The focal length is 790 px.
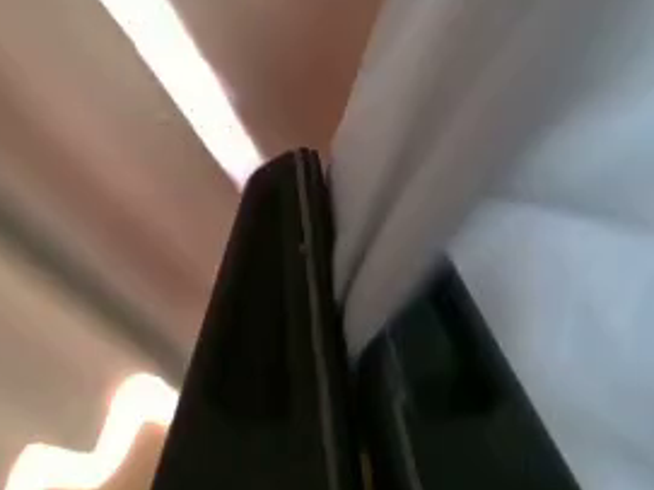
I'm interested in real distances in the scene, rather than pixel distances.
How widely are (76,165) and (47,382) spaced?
1.142 feet

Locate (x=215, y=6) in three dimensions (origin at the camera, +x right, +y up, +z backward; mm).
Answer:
(-103, 218, -702)

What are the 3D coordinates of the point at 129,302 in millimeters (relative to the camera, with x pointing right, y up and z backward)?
(-242, -68, -943)

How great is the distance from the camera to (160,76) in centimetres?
72.7

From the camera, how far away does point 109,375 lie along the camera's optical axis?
3.424 ft

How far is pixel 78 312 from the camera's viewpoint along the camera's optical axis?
0.91m

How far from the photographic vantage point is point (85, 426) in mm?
1095

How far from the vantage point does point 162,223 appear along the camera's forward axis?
886 mm

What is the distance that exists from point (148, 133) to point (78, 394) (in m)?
0.43

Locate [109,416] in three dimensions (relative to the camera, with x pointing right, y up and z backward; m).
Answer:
(-0.311, -0.241, -1.109)

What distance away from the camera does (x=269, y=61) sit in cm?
79.7

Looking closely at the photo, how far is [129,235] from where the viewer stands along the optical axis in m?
0.87

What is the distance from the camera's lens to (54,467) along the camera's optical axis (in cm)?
112.8

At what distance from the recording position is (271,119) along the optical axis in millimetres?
861

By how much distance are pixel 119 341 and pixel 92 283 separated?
137mm

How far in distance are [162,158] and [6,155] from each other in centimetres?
17.2
